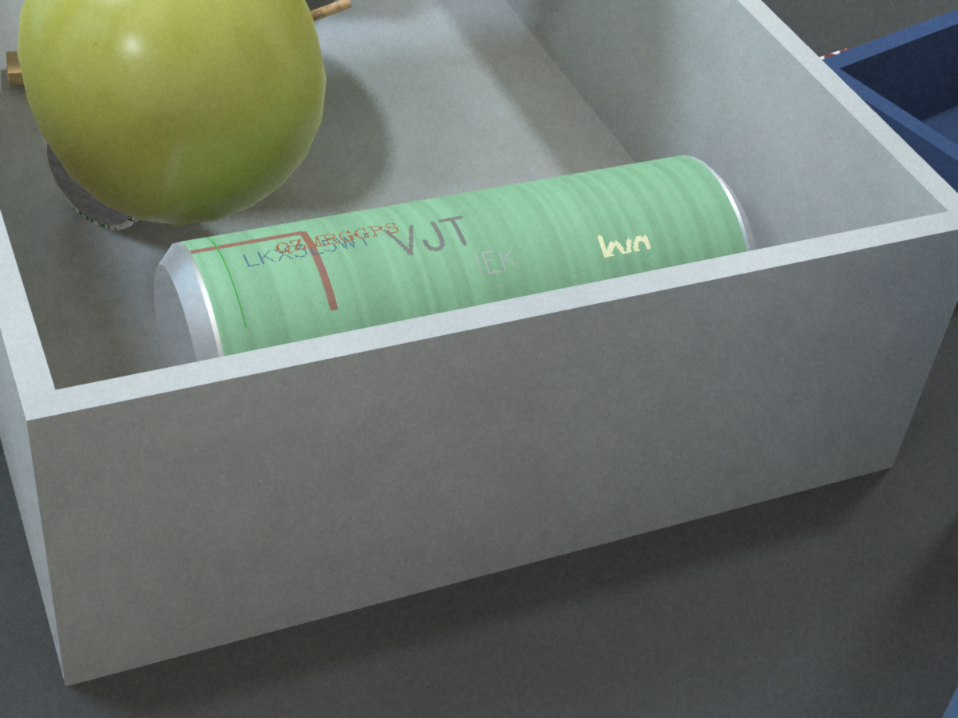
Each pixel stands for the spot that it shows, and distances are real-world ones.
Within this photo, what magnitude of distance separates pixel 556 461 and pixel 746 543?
0.059 metres

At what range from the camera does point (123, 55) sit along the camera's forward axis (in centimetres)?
32.8

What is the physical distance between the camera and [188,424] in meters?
0.275

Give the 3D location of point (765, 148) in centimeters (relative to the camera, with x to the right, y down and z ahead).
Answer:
(7.2, -5.3, 39.2)

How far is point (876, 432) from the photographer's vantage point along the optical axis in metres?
0.365

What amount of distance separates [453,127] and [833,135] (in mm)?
137

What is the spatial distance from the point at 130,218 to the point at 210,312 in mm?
99

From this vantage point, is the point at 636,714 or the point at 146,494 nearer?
the point at 146,494

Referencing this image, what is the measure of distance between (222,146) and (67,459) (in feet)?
0.315

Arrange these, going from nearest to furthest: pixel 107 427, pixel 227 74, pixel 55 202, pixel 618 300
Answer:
pixel 107 427, pixel 618 300, pixel 227 74, pixel 55 202

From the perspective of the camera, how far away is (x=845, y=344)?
33.7cm

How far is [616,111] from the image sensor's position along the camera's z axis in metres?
0.464

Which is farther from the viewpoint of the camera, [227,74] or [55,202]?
[55,202]

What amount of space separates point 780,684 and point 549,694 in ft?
0.163

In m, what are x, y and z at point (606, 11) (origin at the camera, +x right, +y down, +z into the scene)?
(0.038, -0.103, 0.457)

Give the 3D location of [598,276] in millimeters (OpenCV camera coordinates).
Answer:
(27, -18, 345)

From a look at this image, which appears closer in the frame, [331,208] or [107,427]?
[107,427]

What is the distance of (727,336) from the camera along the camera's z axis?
31.9cm

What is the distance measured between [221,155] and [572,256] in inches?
3.18

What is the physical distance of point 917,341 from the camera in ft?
1.138

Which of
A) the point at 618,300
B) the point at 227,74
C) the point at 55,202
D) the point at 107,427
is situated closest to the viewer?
the point at 107,427

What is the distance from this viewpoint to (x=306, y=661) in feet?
1.049

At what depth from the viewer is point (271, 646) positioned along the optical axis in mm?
322
